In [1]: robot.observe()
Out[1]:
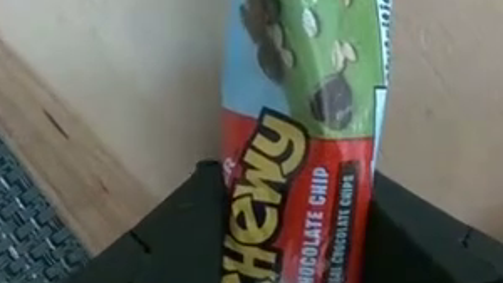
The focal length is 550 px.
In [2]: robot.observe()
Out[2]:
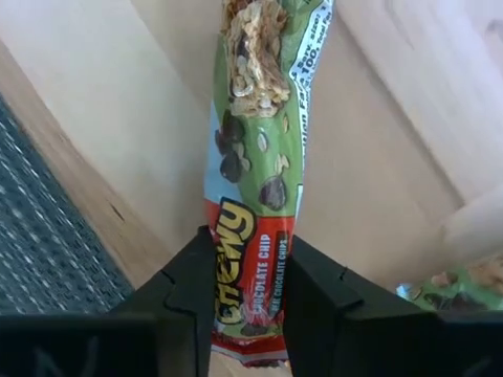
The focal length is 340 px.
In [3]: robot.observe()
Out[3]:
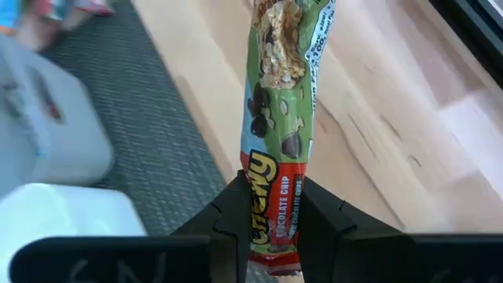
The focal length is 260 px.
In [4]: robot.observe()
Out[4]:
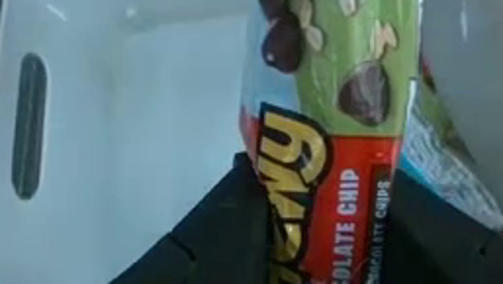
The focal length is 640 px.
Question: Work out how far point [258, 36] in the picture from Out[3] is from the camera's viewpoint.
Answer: 81 millimetres.

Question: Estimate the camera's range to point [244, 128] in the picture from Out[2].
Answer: 81 millimetres.

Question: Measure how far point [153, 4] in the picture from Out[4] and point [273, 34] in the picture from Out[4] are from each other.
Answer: 213 millimetres.

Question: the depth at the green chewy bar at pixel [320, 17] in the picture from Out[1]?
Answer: 79 millimetres.

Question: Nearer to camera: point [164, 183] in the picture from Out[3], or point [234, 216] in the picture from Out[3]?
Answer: Point [234, 216] in the picture from Out[3].

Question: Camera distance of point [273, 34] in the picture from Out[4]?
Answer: 85 millimetres.

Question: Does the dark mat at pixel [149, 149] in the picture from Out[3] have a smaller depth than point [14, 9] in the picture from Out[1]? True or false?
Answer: False.

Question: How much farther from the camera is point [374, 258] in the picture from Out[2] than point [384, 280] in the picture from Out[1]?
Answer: 38 millimetres.

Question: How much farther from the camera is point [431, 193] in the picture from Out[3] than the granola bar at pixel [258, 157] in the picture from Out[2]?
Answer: 125 millimetres.

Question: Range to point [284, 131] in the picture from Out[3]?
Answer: 81 millimetres.

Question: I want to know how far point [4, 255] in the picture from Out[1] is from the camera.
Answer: 117 millimetres.

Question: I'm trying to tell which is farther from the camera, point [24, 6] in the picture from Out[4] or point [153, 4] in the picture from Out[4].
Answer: Point [153, 4] in the picture from Out[4].

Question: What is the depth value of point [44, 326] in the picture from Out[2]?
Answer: 32 millimetres.

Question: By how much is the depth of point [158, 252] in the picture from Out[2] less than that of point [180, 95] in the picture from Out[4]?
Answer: 179 millimetres.

